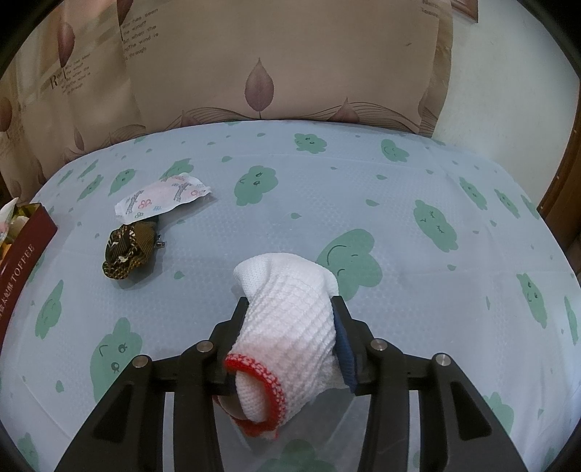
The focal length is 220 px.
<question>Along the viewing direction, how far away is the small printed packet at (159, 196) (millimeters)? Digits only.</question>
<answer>183</answer>
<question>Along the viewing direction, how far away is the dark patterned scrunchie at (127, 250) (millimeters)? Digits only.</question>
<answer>135</answer>
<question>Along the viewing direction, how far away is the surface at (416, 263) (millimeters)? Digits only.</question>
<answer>151</answer>
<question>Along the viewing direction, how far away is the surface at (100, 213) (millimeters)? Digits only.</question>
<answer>202</answer>
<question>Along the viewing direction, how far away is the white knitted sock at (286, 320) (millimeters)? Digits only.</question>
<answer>83</answer>
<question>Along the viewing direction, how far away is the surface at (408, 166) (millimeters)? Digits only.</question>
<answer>251</answer>
